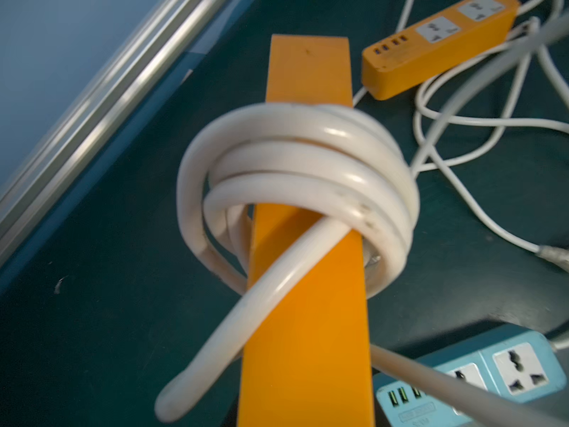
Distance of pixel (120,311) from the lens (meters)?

Its depth is about 0.313m.

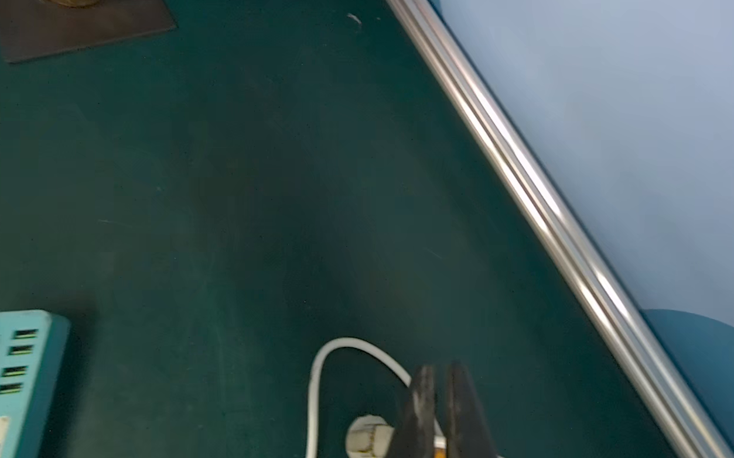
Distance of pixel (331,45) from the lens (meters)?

Its depth is about 0.514m.

